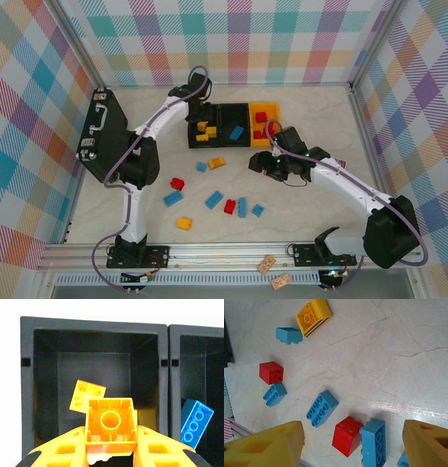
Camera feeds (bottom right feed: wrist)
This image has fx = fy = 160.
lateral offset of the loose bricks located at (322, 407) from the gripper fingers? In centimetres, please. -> left: 5
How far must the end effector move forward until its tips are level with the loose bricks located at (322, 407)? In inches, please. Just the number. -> 5
